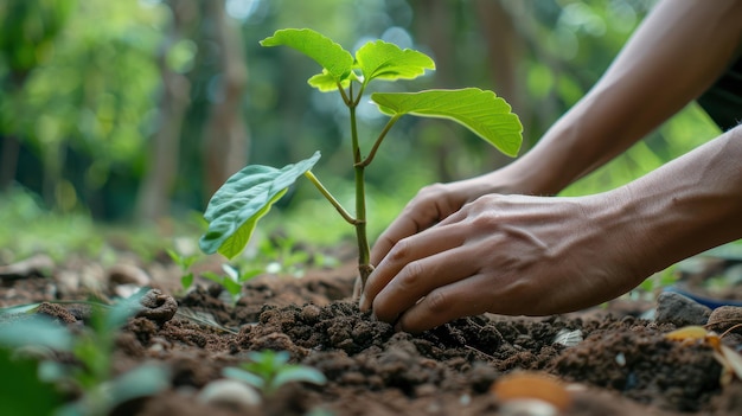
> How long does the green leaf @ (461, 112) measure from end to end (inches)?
It's about 3.8 inches long.
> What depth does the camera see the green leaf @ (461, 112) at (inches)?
About 25.1 inches from the camera.
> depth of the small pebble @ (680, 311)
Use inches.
It's roughly 26.8 inches from the lens.
